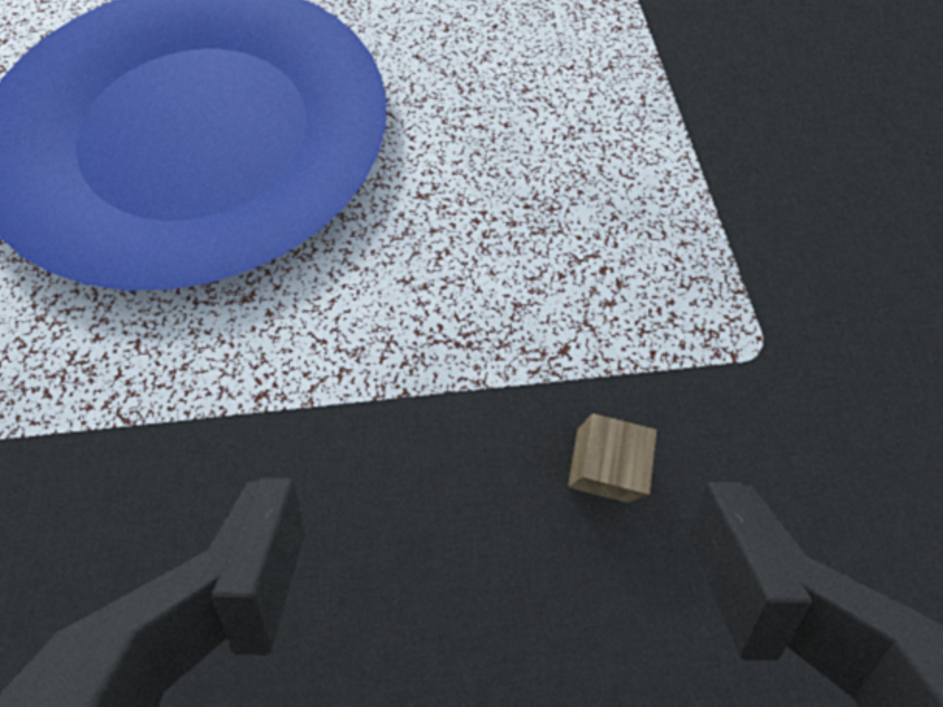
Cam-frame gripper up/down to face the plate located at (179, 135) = Up
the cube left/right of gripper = Right
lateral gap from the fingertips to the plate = 17.8 cm to the left
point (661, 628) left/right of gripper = Right
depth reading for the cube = 23.8 cm
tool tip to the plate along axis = 26.5 cm
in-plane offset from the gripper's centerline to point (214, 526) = 11.8 cm to the left / 10.7 cm down
